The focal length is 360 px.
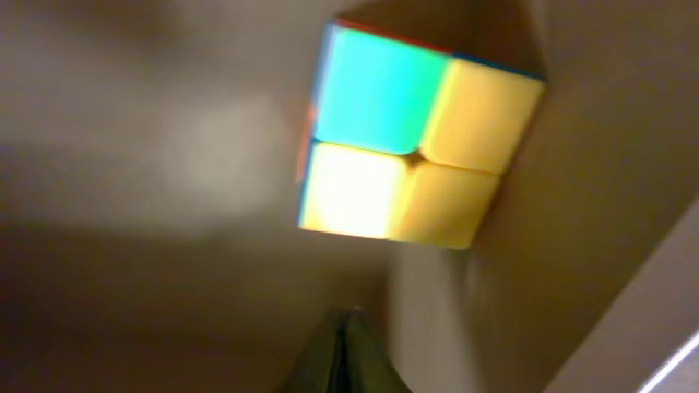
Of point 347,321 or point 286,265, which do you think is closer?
point 347,321

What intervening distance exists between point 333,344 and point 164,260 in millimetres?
113

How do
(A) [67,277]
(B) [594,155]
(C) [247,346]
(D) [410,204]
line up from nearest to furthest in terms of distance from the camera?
(B) [594,155]
(D) [410,204]
(A) [67,277]
(C) [247,346]

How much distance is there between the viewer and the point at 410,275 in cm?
15.0

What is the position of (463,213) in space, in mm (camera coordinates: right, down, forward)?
(34, 5, 103)

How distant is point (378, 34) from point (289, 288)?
127 millimetres

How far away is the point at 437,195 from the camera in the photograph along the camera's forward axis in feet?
0.324

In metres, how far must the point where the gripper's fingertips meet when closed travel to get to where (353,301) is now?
0.082

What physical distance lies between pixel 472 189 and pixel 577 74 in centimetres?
3.7

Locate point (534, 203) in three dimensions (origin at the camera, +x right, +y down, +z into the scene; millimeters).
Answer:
(46, 2, 86)

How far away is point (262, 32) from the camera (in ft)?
0.380

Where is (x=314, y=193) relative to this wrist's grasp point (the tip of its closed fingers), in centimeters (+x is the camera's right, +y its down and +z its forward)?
(-0.8, -3.5, -0.2)

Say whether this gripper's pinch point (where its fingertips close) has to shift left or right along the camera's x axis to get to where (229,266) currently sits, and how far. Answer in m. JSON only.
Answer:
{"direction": "left", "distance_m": 0.052}

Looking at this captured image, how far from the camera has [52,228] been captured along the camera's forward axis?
0.463 feet

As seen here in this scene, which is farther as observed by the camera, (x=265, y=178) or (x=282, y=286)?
(x=282, y=286)

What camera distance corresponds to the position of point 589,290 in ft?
0.224

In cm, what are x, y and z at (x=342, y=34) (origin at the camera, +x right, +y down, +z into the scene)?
(-0.1, -3.3, 7.2)

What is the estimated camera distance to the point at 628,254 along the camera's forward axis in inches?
2.42

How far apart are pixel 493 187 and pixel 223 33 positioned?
0.097 m

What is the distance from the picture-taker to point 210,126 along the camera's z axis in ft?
0.423

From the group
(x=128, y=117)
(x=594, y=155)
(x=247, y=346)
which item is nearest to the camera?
(x=594, y=155)

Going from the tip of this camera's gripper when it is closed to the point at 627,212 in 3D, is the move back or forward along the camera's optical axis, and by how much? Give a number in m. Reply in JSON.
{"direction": "back", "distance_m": 0.032}

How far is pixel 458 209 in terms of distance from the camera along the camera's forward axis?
0.334 feet

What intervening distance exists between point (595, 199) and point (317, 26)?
0.310 ft

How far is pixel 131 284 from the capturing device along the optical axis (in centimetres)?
15.7

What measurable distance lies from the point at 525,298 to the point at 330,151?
59mm

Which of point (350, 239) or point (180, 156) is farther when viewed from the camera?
point (350, 239)
